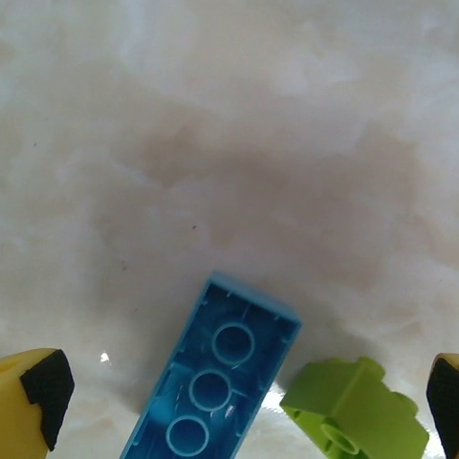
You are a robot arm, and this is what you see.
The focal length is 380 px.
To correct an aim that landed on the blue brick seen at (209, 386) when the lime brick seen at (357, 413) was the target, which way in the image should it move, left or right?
right
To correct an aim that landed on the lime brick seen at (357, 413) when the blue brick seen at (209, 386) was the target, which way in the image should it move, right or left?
left
